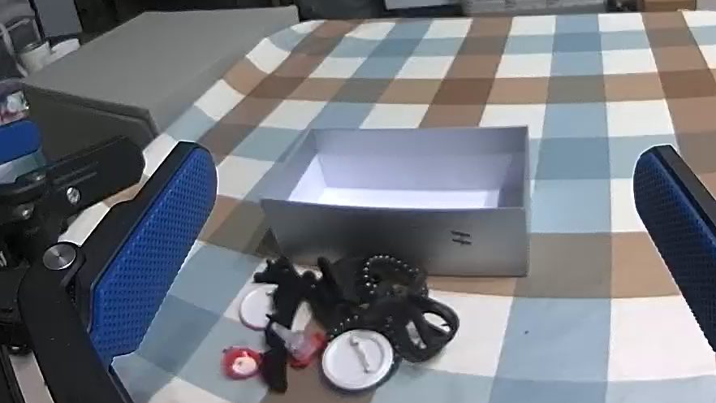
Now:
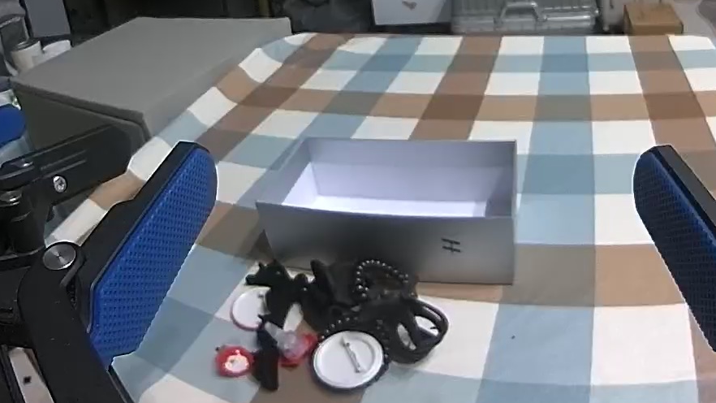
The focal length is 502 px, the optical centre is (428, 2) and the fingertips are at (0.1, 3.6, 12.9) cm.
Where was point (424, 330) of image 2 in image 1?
[435, 327]
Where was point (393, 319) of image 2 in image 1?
[402, 316]
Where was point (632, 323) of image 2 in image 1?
[649, 315]
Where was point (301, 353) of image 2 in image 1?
[310, 354]
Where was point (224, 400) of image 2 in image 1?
out of view
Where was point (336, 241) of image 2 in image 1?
[344, 236]
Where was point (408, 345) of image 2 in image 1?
[418, 344]
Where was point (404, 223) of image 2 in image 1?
[413, 215]
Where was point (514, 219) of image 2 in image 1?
[526, 208]
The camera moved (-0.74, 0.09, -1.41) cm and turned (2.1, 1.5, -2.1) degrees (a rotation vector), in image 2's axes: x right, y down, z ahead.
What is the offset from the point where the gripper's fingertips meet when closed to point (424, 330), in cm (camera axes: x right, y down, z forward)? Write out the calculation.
In image 1: (435, 327)
Lens distortion: too large to triangulate
Depth: about 25.8 cm
Right of the camera: about -0.2 cm
Down from the camera: about 20.0 cm
From the fingertips = (right, down, depth) - fingertips = (-0.2, 20.0, 25.8) - (0.1, 3.6, 12.9) = (-0.3, 16.4, 12.9) cm
Between the fingers? no
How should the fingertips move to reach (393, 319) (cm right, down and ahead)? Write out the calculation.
In image 1: (402, 316)
Lens distortion: too large to triangulate
Depth: about 25.9 cm
Right of the camera: about -2.1 cm
Down from the camera: about 19.2 cm
From the fingertips = (right, down, depth) - fingertips = (-2.1, 19.2, 25.9) - (0.1, 3.6, 12.9) = (-2.2, 15.6, 13.0) cm
Between the fingers? no
